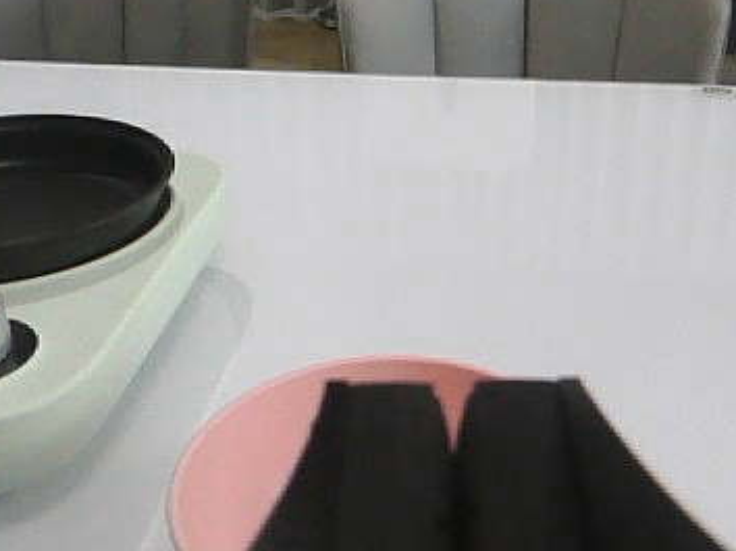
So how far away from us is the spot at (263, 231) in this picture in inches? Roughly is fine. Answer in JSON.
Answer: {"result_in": 25}
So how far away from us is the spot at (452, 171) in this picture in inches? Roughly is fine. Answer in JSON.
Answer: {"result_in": 28}
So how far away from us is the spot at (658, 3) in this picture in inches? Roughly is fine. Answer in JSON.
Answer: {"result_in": 48}
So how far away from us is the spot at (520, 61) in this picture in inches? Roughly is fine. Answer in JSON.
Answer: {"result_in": 52}
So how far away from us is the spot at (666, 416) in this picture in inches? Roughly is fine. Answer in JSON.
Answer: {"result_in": 18}
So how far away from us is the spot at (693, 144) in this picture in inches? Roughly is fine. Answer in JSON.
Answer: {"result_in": 30}
